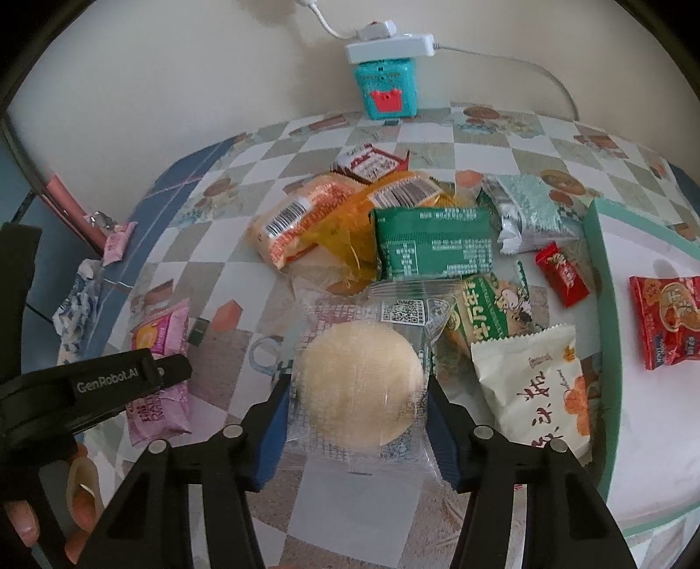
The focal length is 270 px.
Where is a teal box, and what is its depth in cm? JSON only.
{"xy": [387, 82], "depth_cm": 25.0}
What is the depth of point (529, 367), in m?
0.108
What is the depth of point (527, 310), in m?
0.125
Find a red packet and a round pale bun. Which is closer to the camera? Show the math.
Red packet: at (562, 275), depth ≈ 13.3 cm
Round pale bun: at (361, 370), depth ≈ 9.7 cm
Depths: 9.7 < 13.3
Closer: round pale bun
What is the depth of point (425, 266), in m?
0.141
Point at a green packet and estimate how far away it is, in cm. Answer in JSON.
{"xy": [419, 241], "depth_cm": 14.0}
